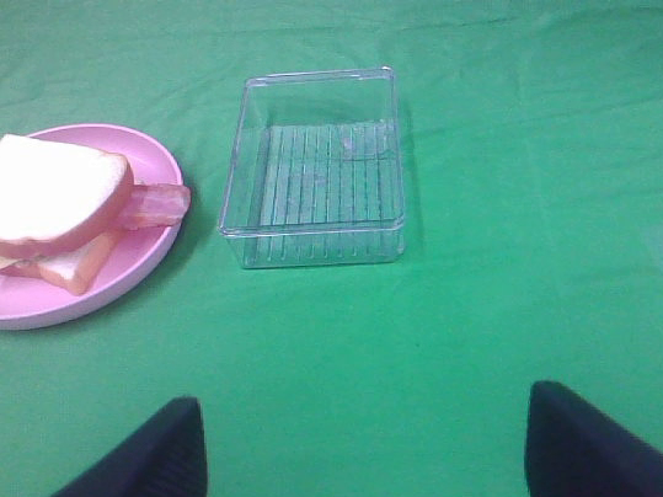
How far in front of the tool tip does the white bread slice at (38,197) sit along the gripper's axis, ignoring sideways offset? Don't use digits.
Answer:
thirty-four centimetres
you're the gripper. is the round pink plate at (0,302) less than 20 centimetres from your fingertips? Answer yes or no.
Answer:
no
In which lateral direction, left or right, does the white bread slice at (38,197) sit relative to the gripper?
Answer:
left
